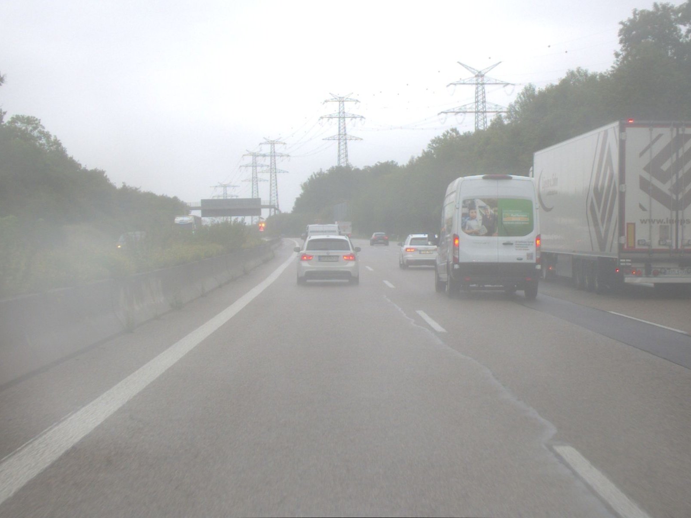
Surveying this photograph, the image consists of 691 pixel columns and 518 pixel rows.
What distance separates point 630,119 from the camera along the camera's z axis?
105 ft

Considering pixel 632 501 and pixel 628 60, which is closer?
pixel 632 501

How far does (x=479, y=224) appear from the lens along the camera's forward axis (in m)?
31.3

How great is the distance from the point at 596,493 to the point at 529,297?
23025mm

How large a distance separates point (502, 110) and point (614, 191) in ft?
15.2

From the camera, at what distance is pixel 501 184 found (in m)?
31.3

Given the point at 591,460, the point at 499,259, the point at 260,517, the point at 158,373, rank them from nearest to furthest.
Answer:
the point at 260,517 → the point at 591,460 → the point at 158,373 → the point at 499,259

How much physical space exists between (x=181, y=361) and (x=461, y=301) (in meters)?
14.8

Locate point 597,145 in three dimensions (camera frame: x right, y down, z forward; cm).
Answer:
(547, -244, 3202)

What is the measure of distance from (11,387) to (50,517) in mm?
5937

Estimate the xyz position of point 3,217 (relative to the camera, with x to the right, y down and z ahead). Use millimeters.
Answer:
(-3537, -428, 15318)

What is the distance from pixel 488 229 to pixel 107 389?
17914 mm

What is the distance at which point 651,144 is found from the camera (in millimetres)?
31763

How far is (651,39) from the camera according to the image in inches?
1247

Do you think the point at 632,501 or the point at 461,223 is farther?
the point at 461,223

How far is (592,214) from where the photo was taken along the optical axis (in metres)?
32.1

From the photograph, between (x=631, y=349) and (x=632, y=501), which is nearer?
(x=632, y=501)

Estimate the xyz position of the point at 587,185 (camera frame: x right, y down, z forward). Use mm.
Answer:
(5255, -1588, 32011)

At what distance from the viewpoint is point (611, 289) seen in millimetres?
32024

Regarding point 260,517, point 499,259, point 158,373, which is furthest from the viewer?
point 499,259

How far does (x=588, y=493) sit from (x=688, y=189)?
23.9 m

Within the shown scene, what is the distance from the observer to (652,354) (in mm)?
32007

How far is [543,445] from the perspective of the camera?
10.7 metres
